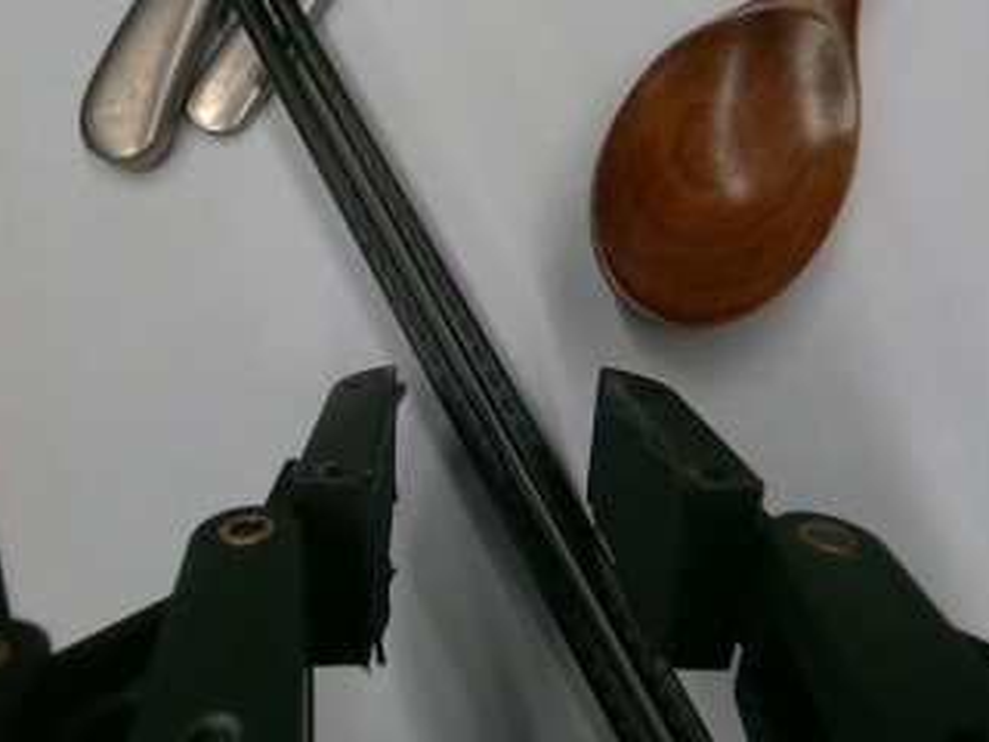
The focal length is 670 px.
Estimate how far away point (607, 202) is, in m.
0.113
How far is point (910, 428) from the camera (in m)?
0.121
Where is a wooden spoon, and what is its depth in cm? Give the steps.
Location: (727, 159)
Opposite edges: (601, 163), (854, 163)
Size in pixels = 854 - 601 = 253 px
Actual size ≈ 4.4 cm
Distance = focal length × actual size / size in pixels = 670 × 4.4 / 253 = 11.7 cm
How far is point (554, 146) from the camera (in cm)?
13.0
